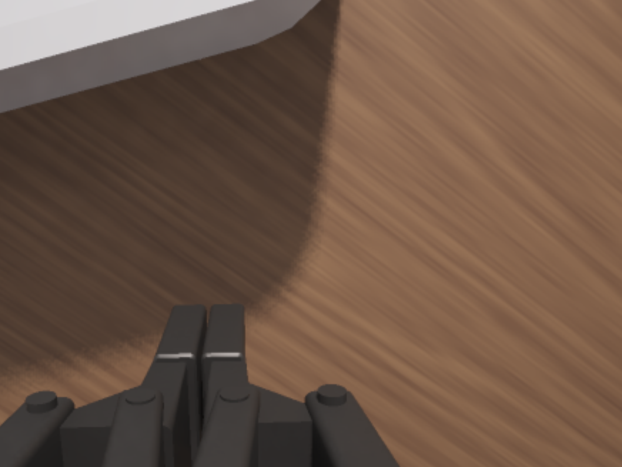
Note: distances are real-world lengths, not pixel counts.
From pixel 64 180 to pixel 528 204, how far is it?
5.61 inches

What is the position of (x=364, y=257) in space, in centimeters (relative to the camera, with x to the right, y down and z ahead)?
(1.7, 0.8, 19.1)

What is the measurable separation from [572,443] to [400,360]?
0.221 ft

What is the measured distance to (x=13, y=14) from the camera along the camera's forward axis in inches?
6.59

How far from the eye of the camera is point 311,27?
0.583ft

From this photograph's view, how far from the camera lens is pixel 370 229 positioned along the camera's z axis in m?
0.190

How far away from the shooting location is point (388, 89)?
0.599 ft

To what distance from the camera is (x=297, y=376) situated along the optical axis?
197mm

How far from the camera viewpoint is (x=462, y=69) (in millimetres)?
183

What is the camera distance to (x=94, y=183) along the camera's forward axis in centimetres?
18.0

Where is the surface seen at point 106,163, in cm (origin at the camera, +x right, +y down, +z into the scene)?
(-6.2, -2.1, 18.0)

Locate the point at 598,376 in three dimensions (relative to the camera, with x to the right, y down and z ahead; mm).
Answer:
(95, 47, 205)

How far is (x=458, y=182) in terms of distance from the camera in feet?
0.621

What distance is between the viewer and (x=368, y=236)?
0.623 feet
